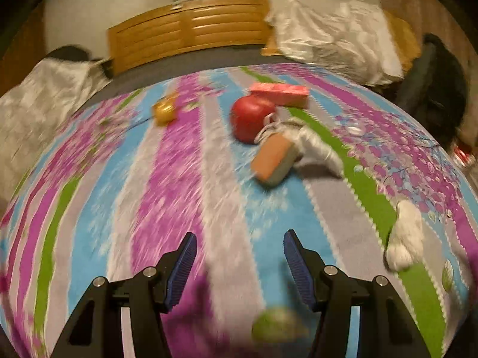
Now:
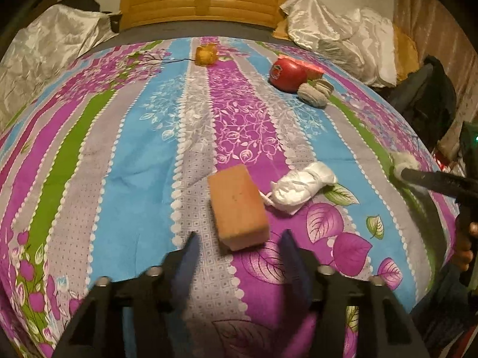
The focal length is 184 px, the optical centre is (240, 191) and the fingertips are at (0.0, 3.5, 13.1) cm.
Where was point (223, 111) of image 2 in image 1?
[146, 218]
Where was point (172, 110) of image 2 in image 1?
[109, 215]
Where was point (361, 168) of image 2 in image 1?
[342, 261]
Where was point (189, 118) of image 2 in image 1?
[119, 229]
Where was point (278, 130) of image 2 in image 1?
[207, 236]
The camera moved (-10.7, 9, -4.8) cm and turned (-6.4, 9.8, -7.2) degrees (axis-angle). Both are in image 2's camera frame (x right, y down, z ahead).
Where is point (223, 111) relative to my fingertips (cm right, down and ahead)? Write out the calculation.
Match in image 1: (146, 218)
Lens distortion: large, but it mostly cancels out here
With the camera's turn undone = (146, 218) rotated by (6.4, -9.8, 7.2) degrees = (101, 184)
Disparity in x = 101 − 223 = -122 px
Pixels from centre = 101 − 240 = -139 px
Depth = (focal length × move right − pixels from centre × move ahead) ÷ disparity = (184 × (-10.7) − (-139) × (-4.8)) ÷ (-122) = (-1968.8 − 667.2) ÷ (-122) = -2636 ÷ (-122) = 21.6 cm
Right of the camera ≈ -2.1 cm
Down from the camera ≈ -10.1 cm
From the fingertips = (right, down, depth) − fingertips = (-2.1, -10.1, 21.6) − (0.0, 3.5, 13.1) = (-2.1, -13.6, 8.5) cm
Between the fingers? no
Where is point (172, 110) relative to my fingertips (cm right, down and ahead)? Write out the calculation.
Match in image 1: (109, 215)
Lens distortion: too large to triangulate
Estimated depth ≈ 20.3 cm
Right of the camera ≈ -8.5 cm
Down from the camera ≈ -10.1 cm
From the fingertips = (right, down, depth) − fingertips = (-8.5, -10.1, 20.3) − (0.0, 3.5, 13.1) = (-8.5, -13.6, 7.2) cm
Between the fingers? no
